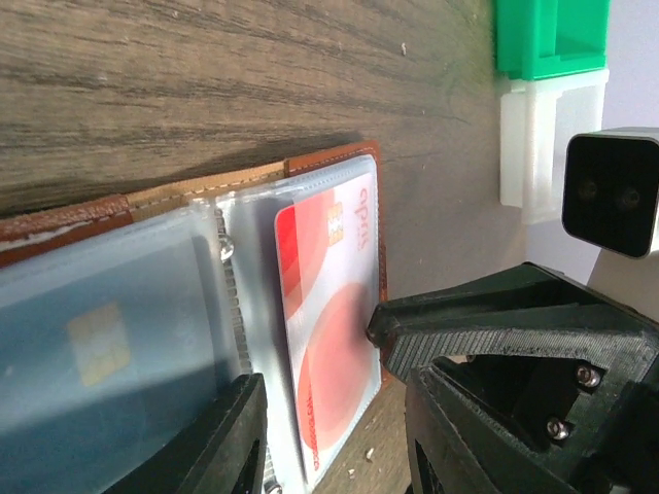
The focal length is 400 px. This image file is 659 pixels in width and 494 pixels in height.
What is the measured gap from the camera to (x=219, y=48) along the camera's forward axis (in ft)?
0.304

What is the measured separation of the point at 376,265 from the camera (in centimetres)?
14.5

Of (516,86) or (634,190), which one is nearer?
(634,190)

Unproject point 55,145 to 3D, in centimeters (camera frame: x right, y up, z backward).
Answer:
(-4.6, 1.7, -6.5)

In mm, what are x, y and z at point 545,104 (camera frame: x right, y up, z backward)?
(170, 117, -321)

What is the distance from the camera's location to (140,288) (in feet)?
0.237

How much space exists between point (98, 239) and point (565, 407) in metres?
0.141

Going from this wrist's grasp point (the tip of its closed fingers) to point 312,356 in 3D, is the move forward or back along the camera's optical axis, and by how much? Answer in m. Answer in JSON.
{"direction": "forward", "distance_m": 0.018}

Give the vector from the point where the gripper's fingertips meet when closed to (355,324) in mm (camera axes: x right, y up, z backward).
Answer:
(7, 10, -41)

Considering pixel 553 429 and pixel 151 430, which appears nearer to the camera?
pixel 151 430

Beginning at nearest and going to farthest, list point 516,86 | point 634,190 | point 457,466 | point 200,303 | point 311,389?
1. point 457,466
2. point 200,303
3. point 311,389
4. point 634,190
5. point 516,86

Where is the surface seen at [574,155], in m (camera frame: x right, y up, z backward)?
(0.095, 0.037, -0.158)

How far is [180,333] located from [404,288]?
0.135 meters

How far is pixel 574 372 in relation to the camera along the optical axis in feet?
0.428

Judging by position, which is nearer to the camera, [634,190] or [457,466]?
[457,466]

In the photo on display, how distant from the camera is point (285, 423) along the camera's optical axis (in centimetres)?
10.9

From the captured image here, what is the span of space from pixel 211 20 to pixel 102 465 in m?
0.093

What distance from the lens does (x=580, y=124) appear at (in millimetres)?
450

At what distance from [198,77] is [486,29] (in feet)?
0.975

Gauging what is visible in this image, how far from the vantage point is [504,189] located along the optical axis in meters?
0.381

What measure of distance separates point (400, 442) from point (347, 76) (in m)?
0.175

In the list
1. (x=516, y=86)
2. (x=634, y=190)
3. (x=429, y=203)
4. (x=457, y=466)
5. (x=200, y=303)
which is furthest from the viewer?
(x=516, y=86)

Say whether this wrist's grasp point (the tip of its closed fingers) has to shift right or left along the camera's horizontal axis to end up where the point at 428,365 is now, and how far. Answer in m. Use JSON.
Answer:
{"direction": "right", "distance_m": 0.030}

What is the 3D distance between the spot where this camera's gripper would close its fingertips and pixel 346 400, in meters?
0.044

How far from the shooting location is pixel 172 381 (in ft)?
0.261

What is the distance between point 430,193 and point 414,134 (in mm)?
38

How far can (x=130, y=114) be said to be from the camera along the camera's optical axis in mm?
76
